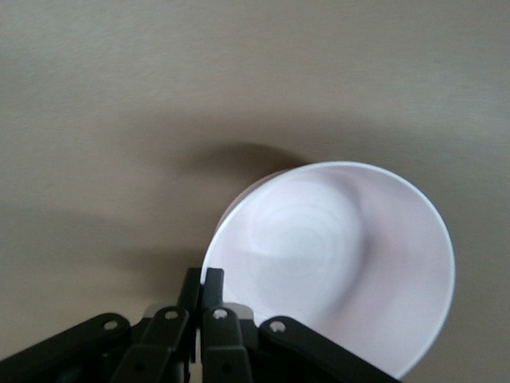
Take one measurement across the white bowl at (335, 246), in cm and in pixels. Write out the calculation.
Real size ~ 10.8 cm
Opposite edges: (227, 211), (452, 297)
Apparent size = sqrt((452 - 227)**2 + (297 - 211)**2) = 241 px
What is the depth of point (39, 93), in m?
0.174
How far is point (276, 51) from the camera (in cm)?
17.4
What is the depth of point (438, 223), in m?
0.154
